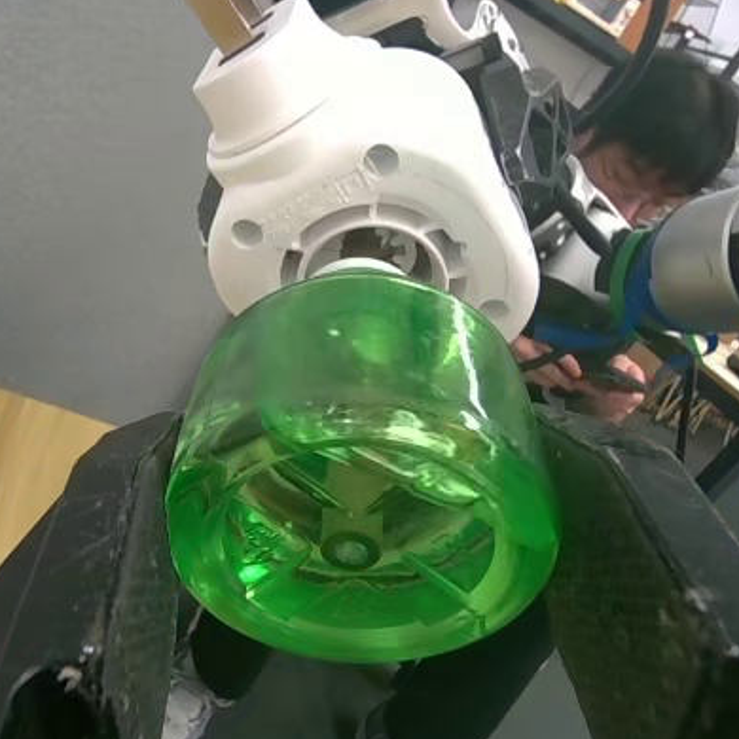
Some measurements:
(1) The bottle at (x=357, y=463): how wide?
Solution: approximately 4.1 centimeters
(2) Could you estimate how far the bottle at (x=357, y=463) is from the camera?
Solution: approximately 8.0 centimeters
